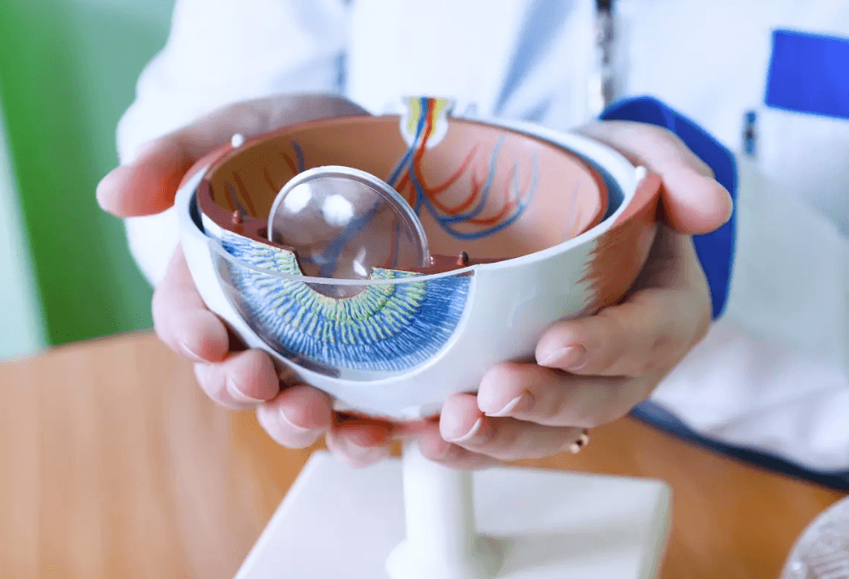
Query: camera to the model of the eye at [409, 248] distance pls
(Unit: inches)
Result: 16.7in.
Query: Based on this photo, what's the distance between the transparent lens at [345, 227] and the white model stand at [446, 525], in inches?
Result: 4.9in.
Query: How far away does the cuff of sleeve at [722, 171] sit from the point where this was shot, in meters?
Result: 0.533m.
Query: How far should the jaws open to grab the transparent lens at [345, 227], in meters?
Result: 0.050m.
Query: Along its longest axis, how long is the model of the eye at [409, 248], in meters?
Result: 0.143m.
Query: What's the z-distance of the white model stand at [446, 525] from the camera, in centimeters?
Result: 48.0cm.
